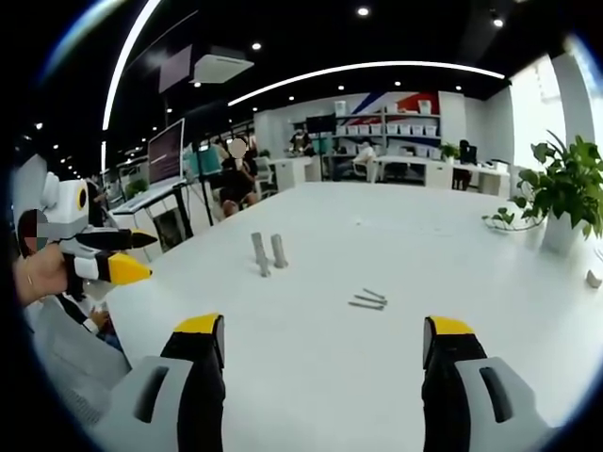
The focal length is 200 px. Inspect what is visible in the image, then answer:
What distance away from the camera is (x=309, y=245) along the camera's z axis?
1.501 feet

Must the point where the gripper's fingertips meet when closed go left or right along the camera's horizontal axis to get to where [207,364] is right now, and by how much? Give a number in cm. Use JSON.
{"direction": "left", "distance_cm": 6.7}

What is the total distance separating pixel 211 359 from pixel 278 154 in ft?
20.275

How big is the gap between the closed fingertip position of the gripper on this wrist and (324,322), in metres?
0.139

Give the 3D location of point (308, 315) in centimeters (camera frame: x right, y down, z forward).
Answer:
(-0.8, 12.1, 26.3)

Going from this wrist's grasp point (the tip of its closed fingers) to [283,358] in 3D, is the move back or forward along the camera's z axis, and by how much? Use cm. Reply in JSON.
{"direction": "forward", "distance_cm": 7.3}

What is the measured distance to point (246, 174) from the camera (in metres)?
2.334

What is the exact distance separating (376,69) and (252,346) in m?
5.562

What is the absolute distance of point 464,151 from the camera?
2.592m

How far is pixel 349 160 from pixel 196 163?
4.102 metres

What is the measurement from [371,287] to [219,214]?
2.373m

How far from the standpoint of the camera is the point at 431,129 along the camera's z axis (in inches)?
157.63

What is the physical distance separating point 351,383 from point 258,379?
0.335ft

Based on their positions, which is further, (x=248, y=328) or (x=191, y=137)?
(x=191, y=137)

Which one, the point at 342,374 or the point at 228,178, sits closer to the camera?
the point at 342,374

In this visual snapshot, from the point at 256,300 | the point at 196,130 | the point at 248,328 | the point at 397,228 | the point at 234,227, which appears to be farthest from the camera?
the point at 196,130

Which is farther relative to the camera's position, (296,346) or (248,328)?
(248,328)

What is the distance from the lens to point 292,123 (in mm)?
5402

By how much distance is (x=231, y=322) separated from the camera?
253 millimetres

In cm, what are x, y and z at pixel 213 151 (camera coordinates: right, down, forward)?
(-96.6, -75.6, 163.2)

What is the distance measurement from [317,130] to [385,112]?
2271 millimetres

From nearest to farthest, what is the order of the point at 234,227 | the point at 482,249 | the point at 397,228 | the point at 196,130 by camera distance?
the point at 482,249, the point at 397,228, the point at 234,227, the point at 196,130

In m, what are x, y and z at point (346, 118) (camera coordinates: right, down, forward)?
(0.902, -3.134, 4.920)

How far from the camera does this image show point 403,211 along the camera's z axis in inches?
24.30

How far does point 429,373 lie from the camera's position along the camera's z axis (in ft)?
0.266

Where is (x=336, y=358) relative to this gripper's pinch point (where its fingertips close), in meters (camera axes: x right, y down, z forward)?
(0.022, 0.087, 0.069)

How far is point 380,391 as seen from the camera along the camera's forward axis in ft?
0.479
